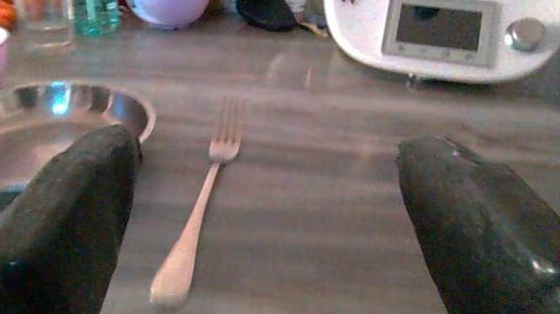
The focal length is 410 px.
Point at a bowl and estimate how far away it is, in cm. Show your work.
Position in the image: (170, 4)
Edge pixels: (128, 3), (207, 3)
Span in pixels = 207 - 128 = 79 px
True span: about 12.0 cm
Distance = focal length * true span / span in pixels = 410 * 12.0 / 79 = 62.3 cm
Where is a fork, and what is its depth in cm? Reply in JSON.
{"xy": [173, 279], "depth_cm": 19.8}
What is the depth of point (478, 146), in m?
0.352
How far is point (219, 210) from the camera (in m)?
0.250
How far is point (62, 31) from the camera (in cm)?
50.2
